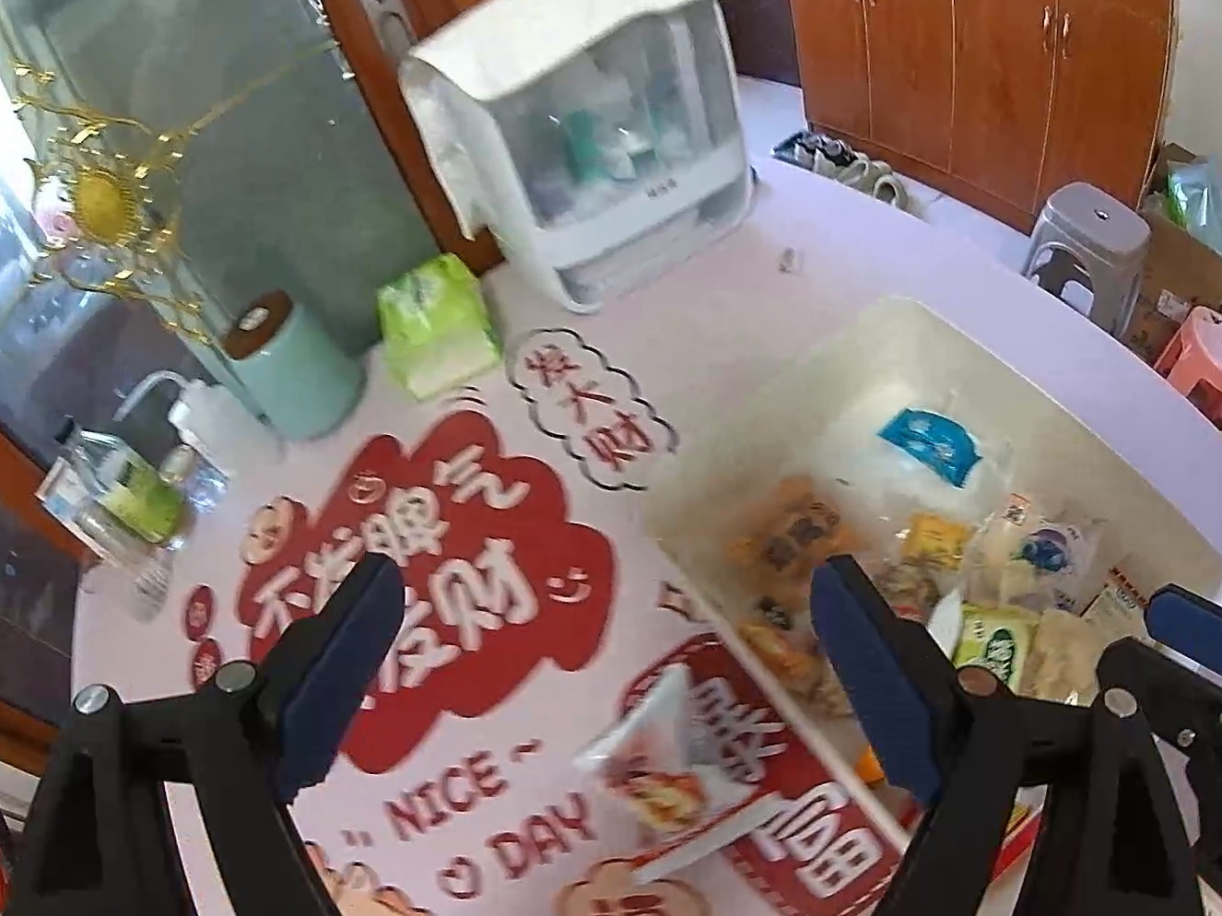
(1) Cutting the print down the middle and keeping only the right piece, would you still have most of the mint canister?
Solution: no
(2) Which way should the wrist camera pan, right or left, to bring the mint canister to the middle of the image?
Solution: left
